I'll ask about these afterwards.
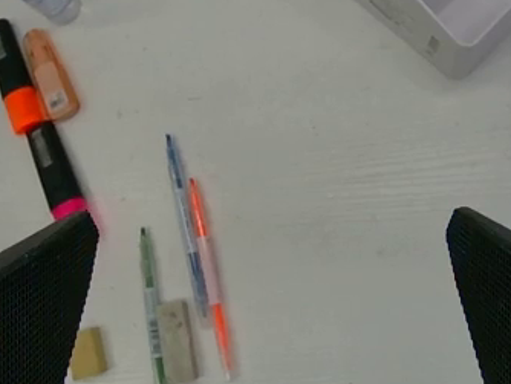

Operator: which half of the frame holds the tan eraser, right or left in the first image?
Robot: Left.
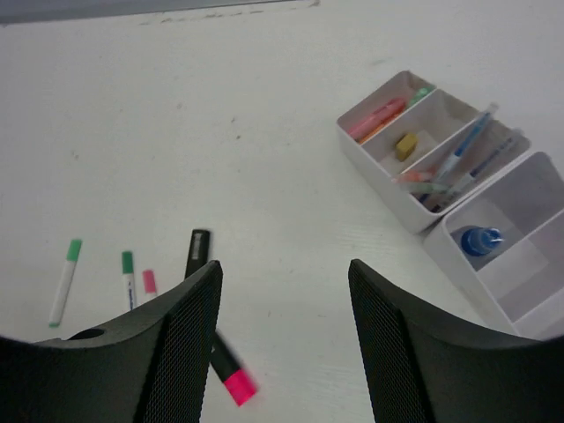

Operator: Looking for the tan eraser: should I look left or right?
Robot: Right.
